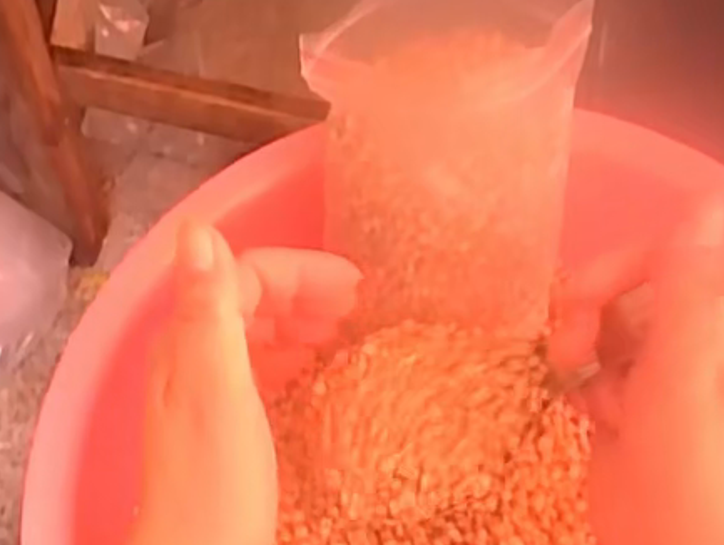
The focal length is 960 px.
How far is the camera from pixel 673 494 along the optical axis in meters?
0.281

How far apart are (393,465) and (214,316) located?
9.4cm

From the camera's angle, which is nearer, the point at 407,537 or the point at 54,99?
the point at 407,537

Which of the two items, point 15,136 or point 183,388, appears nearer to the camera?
point 183,388

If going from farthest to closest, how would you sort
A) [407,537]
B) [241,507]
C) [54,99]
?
[54,99] > [407,537] > [241,507]

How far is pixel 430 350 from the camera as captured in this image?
0.351 meters

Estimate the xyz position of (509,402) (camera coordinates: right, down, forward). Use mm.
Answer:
(51, 45, 335)

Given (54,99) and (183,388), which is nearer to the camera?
(183,388)

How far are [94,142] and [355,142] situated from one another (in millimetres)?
711

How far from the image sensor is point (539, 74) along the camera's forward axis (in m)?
0.336

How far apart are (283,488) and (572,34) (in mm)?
202

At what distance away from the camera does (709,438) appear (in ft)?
0.917

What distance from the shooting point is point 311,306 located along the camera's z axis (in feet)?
1.164

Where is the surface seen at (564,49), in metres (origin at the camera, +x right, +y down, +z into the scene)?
(0.070, -0.077, 0.337)

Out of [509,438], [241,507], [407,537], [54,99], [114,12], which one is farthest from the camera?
[114,12]

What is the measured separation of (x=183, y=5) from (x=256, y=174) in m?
0.789

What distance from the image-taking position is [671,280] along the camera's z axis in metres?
0.288

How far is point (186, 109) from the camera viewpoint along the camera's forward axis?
80.5 centimetres

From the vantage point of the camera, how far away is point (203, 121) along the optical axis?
812 mm

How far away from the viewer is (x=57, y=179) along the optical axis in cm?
86.0

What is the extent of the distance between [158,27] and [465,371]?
0.880m

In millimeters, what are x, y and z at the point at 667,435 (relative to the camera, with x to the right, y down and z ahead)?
(89, 48, 284)

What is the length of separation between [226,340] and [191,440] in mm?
31
